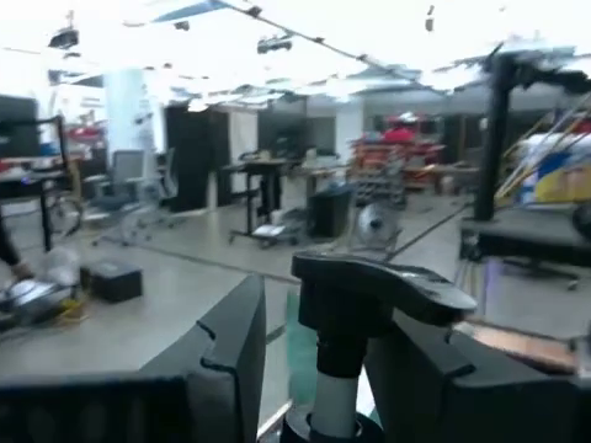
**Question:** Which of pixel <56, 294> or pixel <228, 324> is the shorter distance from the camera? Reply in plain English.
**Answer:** Pretty sure it's pixel <228, 324>.

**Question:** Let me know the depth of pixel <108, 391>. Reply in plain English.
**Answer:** Pixel <108, 391> sits about 0.03 metres away.

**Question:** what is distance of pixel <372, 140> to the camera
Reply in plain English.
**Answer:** It's roughly 4.89 metres from the lens.

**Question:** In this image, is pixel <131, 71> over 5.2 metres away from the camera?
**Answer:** no

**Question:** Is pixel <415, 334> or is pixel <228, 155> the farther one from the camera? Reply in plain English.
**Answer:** I'd go with pixel <228, 155>.

